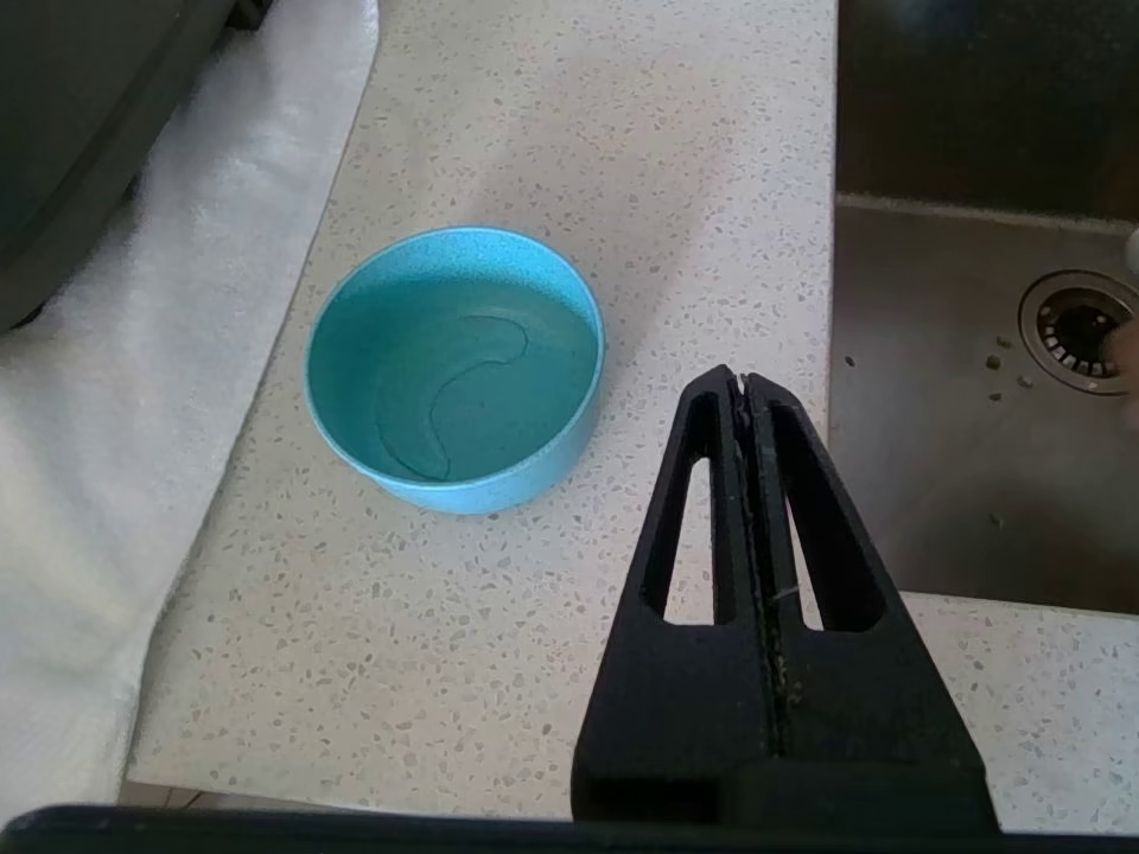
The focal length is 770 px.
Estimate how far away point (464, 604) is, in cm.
30.5
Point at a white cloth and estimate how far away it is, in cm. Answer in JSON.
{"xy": [76, 419], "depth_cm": 32.9}
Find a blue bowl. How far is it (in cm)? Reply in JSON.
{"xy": [456, 345], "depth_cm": 33.8}
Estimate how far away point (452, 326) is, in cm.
33.5
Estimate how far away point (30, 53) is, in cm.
27.8
